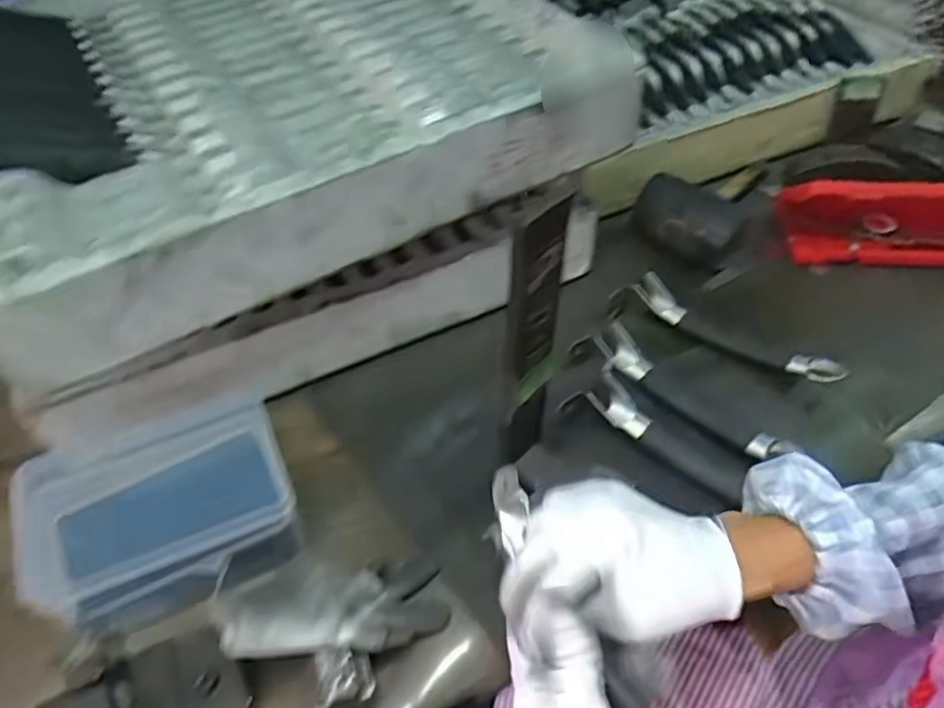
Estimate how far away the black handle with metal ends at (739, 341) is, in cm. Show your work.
Opposite edges: (633, 284), (831, 382)
Real span ≈ 21.6 cm
Span in the image = sqrt((831 - 633)^2 + (382 - 284)^2) = 221 px
Focal length ≈ 660 px
Depth = focal length * real span / span in the image = 660 * 21.6 / 221 = 64.5 cm
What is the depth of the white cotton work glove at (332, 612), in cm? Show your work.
Opposite edges: (213, 616), (447, 605)
Real span ≈ 16.4 cm
Span in the image = sqrt((447 - 213)^2 + (616 - 605)^2) = 234 px
Depth = focal length * real span / span in the image = 660 * 16.4 / 234 = 46.3 cm
